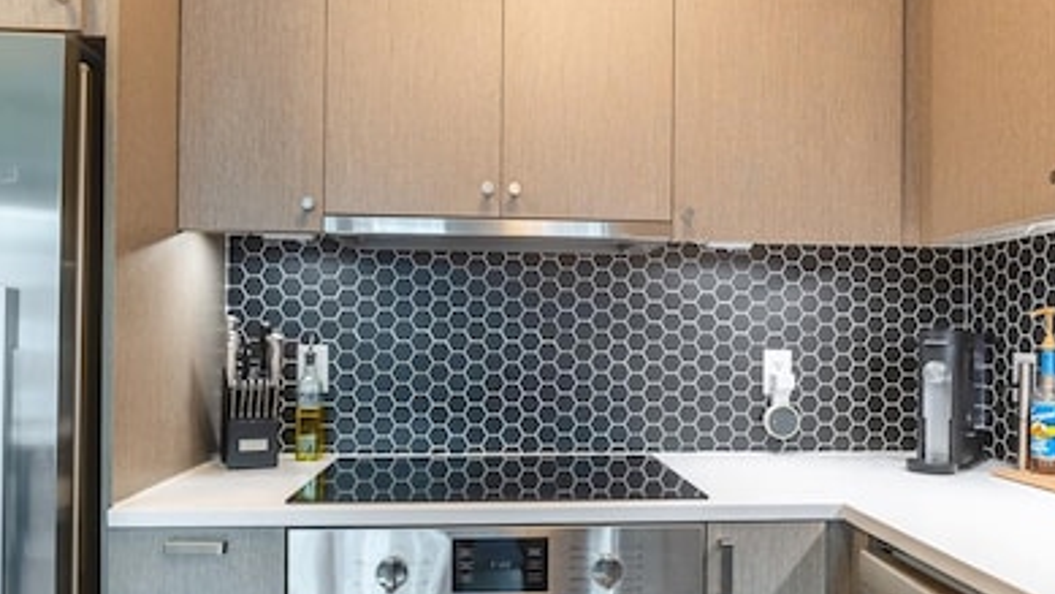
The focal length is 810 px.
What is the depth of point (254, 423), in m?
1.84
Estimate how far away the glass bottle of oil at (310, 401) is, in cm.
197.8
